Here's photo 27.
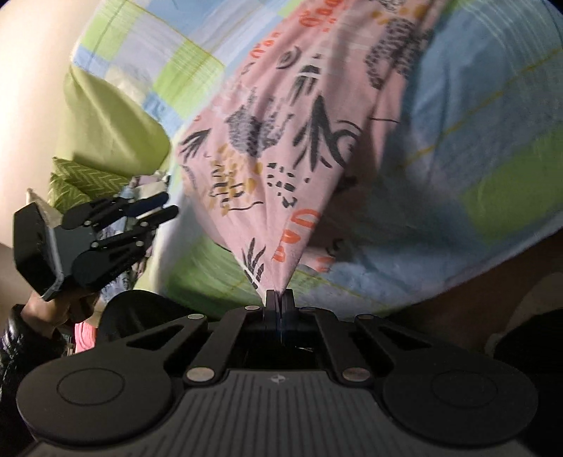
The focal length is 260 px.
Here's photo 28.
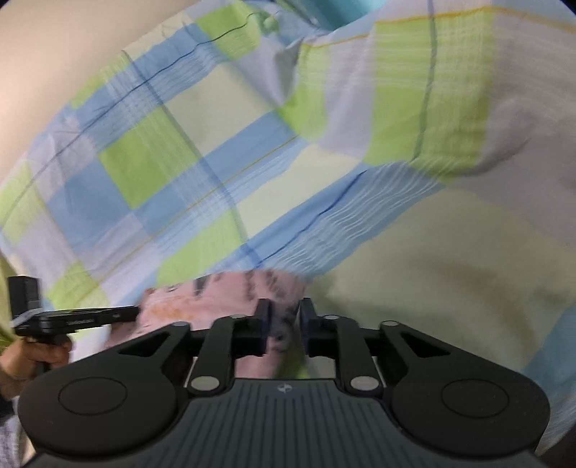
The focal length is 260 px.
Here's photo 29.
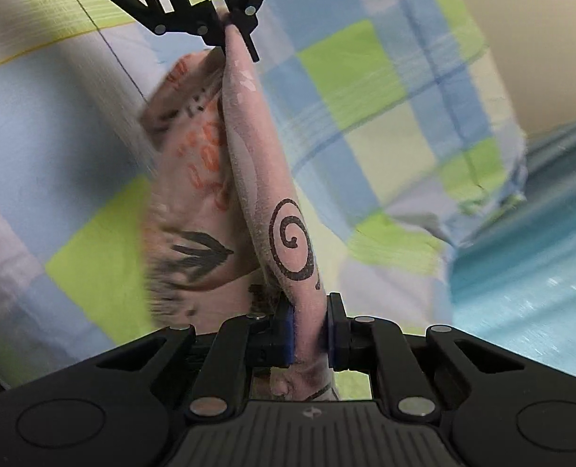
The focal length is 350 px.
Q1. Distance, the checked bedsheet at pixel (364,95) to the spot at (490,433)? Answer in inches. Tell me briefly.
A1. Best guess: 24.8 inches.

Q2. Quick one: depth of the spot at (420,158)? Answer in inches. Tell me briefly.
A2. About 25.8 inches.

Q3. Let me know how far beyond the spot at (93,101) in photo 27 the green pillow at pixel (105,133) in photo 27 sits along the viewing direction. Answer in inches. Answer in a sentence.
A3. The gap is 4.0 inches.

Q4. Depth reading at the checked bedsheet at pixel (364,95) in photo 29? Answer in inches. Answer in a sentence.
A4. I'd say 23.4 inches.

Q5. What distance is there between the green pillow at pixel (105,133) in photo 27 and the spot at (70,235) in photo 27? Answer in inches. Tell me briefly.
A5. 23.7 inches or so.

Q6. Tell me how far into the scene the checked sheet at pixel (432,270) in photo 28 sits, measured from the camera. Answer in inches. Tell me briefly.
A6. Looks like 5.8 inches.

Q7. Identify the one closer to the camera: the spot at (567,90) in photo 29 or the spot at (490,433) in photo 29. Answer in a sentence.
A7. The spot at (490,433) in photo 29 is the nearer one.

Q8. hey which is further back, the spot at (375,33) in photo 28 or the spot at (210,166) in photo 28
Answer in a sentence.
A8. The spot at (210,166) in photo 28 is the more distant one.

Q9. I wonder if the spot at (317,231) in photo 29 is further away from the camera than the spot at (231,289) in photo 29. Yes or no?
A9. Yes

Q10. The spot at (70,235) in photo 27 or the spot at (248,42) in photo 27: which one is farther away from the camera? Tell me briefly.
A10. Looks like the spot at (248,42) in photo 27.

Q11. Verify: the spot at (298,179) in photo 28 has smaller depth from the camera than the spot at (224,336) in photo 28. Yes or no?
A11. No

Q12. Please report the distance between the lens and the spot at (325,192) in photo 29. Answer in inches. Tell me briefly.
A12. Close to 25.5 inches.

